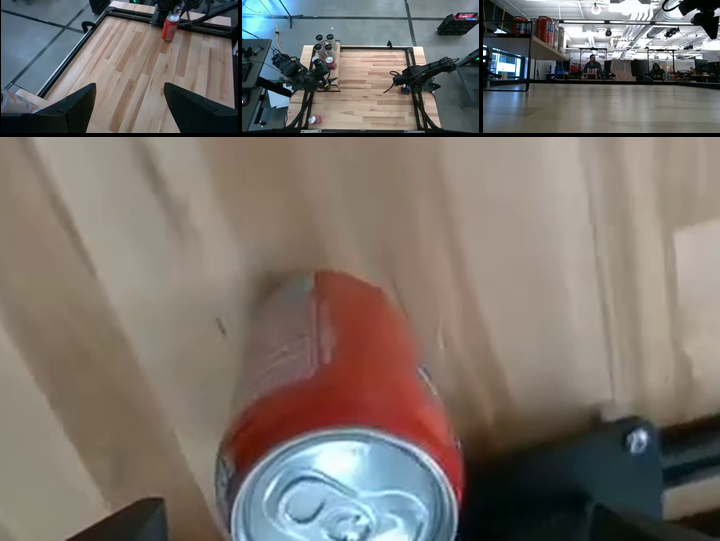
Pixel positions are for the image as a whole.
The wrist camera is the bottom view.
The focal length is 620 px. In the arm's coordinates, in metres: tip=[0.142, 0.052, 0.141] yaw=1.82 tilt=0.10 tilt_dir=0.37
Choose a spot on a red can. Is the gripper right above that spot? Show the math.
Red can: pixel (339, 465)
Spot straight below the gripper: (381, 432)
Offset right in the picture ≈ -0.009 m
Offset up in the picture ≈ -0.008 m
Picture right, in the arm's axes = (cos(yaw), sin(yaw)) = (cos(1.82), sin(1.82)) = (-0.247, 0.969)
Picture up, in the arm's axes = (-sin(yaw), cos(yaw)) = (-0.969, -0.247)
Move = offset right × picture right + offset up × picture up = -0.009 × (-0.247, 0.969) + (-0.008) × (-0.969, -0.247) = (0.010, -0.007) m
Goal = tip + move = (0.142, 0.052) + (0.010, -0.007) = (0.152, 0.045) m
Length of the move = √(0.010² + (-0.007)²) = 0.012 m
Lined up (within 0.02 m)? 0.012 < 0.02, so yes
